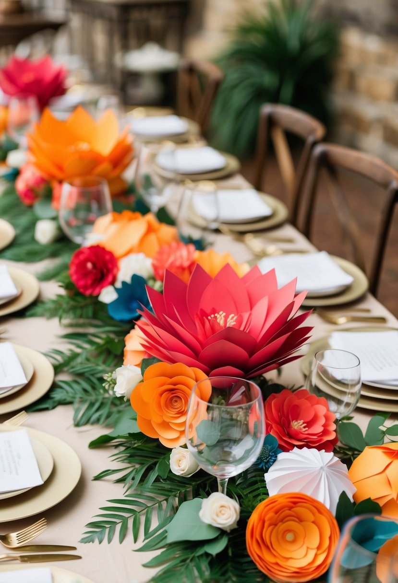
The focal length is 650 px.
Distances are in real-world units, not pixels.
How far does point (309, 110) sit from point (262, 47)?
60 cm

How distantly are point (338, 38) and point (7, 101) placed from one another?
122 inches

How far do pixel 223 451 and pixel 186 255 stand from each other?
0.51 m

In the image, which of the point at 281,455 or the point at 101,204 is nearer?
the point at 281,455

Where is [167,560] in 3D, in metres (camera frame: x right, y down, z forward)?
(-0.03, 0.29, 0.70)

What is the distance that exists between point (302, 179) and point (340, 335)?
1.18m

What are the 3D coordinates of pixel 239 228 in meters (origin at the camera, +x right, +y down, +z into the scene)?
(0.10, -0.16, 1.67)

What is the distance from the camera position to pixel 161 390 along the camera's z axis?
81 centimetres

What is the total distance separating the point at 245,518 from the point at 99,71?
6512 millimetres

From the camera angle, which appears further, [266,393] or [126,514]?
[266,393]

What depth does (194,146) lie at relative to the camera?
231 centimetres

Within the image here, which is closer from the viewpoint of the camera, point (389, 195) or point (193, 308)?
point (193, 308)

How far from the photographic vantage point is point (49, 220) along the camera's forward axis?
1.63m

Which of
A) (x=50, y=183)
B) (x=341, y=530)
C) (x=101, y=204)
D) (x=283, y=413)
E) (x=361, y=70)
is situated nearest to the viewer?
(x=341, y=530)

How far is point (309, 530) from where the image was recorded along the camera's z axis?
67cm

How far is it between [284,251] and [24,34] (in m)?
4.23

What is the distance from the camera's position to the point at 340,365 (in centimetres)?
89

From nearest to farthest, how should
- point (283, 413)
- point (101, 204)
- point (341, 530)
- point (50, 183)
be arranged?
point (341, 530)
point (283, 413)
point (101, 204)
point (50, 183)

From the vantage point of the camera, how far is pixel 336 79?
493cm

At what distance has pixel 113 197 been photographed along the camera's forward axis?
5.74 ft

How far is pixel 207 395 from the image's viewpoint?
2.30ft

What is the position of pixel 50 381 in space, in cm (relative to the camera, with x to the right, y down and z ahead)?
(-23, 14, 102)

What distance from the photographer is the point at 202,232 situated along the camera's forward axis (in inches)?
55.9
